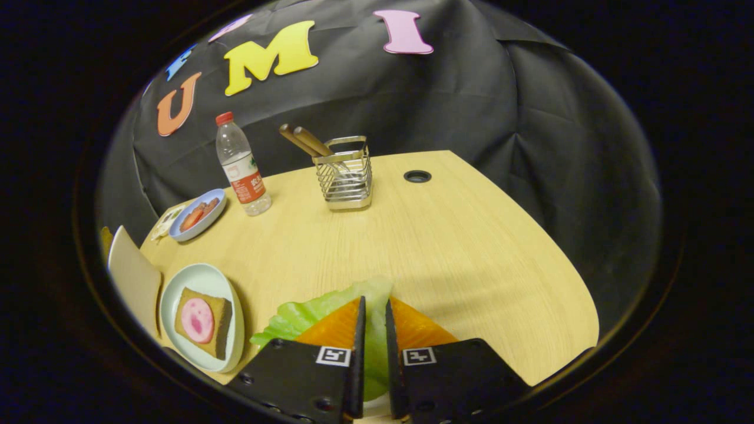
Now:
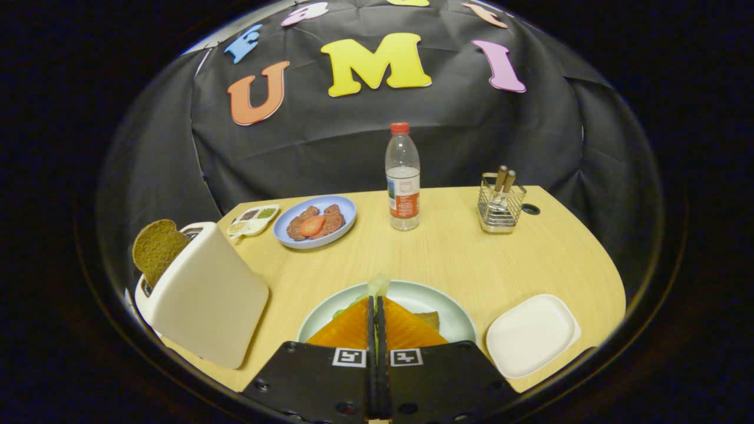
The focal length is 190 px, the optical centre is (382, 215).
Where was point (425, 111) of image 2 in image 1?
[307, 90]
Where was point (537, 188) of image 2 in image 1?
[444, 153]
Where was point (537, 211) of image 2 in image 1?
[428, 178]
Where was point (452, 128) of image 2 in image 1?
[337, 102]
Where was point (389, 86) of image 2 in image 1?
[276, 74]
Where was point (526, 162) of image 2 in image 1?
[442, 127]
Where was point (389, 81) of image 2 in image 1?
[276, 70]
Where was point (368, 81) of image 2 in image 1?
[257, 74]
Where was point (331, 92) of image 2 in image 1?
[227, 92]
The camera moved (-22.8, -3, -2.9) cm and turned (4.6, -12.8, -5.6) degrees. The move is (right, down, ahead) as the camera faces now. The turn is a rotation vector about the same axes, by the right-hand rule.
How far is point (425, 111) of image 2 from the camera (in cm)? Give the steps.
Same point in image 1: (307, 90)
Lens distortion: too large to triangulate
Estimated depth ≈ 53.1 cm
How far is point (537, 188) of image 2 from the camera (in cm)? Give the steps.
Same point in image 1: (444, 153)
Lens distortion: too large to triangulate
Estimated depth ≈ 49.3 cm
